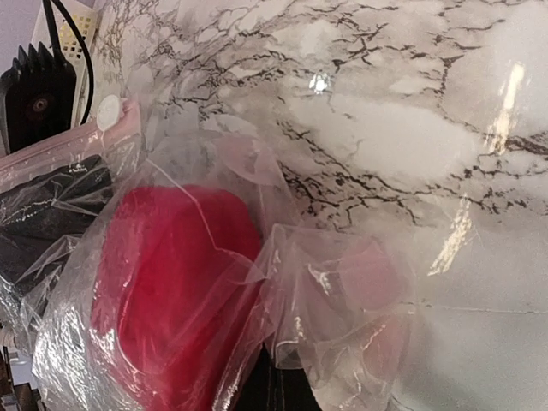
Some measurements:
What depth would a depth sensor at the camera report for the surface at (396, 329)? 8.8 centimeters.
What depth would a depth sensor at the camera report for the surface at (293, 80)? 11.5 centimeters.
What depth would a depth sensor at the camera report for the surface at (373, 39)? 8.9 centimeters.
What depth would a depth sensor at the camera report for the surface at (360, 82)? 9.4 centimeters.
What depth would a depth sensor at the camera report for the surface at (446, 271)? 7.7 centimeters.
